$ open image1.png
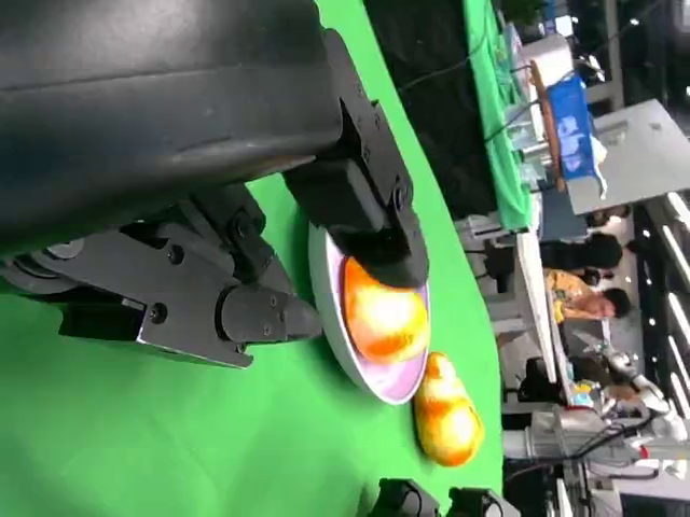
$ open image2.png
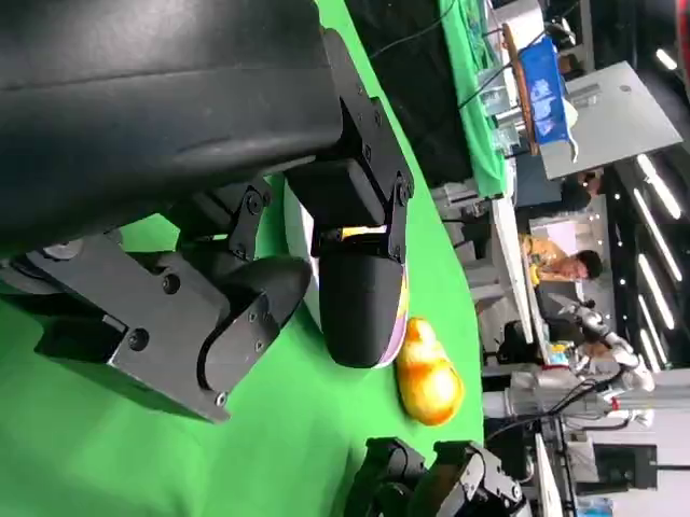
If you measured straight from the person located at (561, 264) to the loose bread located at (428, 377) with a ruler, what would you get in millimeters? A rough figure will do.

The 3D distance between the person located at (561, 264) and the loose bread located at (428, 377) comes to 2848 millimeters.

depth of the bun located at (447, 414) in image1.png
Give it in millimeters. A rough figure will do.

The bun located at (447, 414) in image1.png has a depth from the camera of 380 millimeters.

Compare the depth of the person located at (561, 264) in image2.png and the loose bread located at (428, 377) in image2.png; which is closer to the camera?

When the person located at (561, 264) in image2.png and the loose bread located at (428, 377) in image2.png are compared by distance to the camera, the closer is the loose bread.

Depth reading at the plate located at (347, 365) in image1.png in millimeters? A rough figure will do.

The range from the camera to the plate located at (347, 365) in image1.png is 261 millimeters.

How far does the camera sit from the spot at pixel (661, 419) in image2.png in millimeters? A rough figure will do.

Looking through the camera, the spot at pixel (661, 419) in image2.png is about 2727 millimeters away.

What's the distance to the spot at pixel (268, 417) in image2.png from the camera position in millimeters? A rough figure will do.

The spot at pixel (268, 417) in image2.png lies at roughly 228 millimeters from the camera.

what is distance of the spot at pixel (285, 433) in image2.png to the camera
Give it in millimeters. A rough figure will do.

Relative to the camera, the spot at pixel (285, 433) in image2.png sits at a depth of 238 millimeters.

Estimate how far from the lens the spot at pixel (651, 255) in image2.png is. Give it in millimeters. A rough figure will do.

The estimated depth of the spot at pixel (651, 255) in image2.png from the camera is 4691 millimeters.

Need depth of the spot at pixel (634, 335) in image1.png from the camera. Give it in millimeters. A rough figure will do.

The z-distance from the camera to the spot at pixel (634, 335) in image1.png is 4981 millimeters.

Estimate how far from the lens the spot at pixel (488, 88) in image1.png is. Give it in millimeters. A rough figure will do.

The spot at pixel (488, 88) in image1.png sits 877 millimeters from the camera.

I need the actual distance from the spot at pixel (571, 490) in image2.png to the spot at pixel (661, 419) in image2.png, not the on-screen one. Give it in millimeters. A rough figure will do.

The segment joining the spot at pixel (571, 490) in image2.png and the spot at pixel (661, 419) in image2.png has a length of 743 millimeters.

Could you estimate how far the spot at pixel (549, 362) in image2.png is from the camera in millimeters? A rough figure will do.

Along the camera's viewing axis, the spot at pixel (549, 362) in image2.png is 2799 millimeters out.

